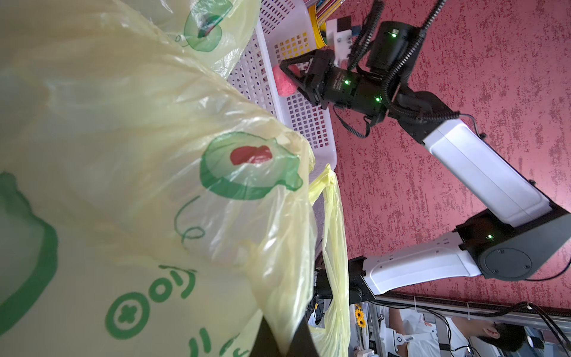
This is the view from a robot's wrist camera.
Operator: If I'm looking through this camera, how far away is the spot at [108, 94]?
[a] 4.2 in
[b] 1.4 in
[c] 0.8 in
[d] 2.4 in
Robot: d
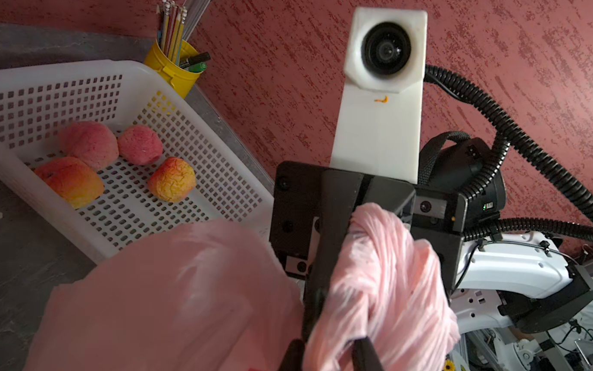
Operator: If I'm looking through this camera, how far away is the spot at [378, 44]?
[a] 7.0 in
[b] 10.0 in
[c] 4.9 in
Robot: c
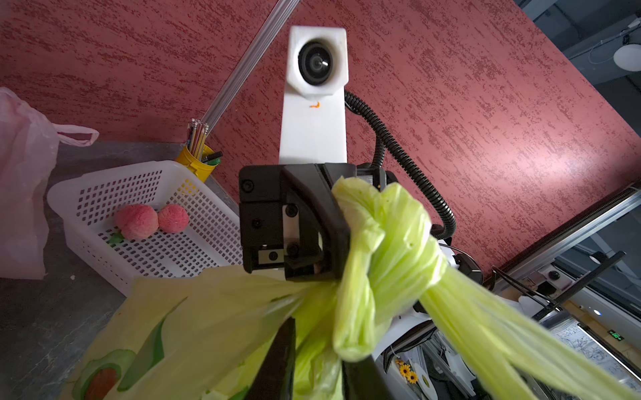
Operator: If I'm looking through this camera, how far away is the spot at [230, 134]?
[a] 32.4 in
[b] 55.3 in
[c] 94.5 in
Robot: a
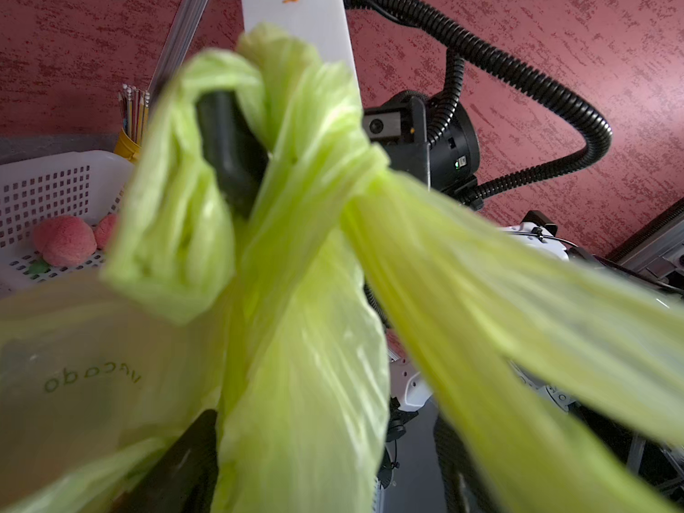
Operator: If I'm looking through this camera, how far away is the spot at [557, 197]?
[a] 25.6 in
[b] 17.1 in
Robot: a
